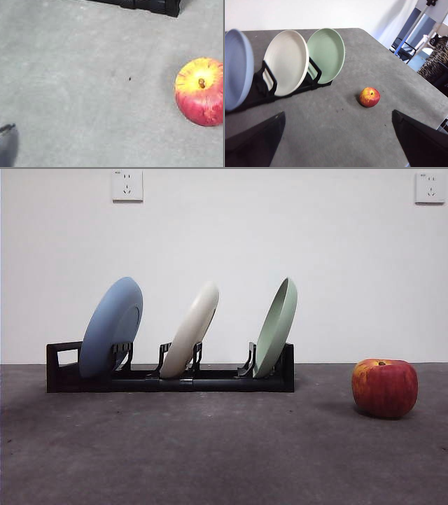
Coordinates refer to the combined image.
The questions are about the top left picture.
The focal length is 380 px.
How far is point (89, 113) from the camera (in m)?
0.47
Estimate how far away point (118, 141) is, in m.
0.45
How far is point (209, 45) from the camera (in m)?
0.51
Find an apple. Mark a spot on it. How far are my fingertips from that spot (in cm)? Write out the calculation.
Where the fingertips would meet: at (157, 134), depth ~ 13.4 cm
Apple: at (206, 92), depth ~ 39.7 cm
Forward = object depth - fingertip depth = 39.7 - 13.4 = 26.3 cm
Right of the fingertips ~ 5.1 cm
Down from the fingertips ~ 0.7 cm
Straight-line distance = sqrt(forward**2 + right**2 + down**2) = sqrt(26.3**2 + 5.1**2 + 0.7**2) = 26.8 cm
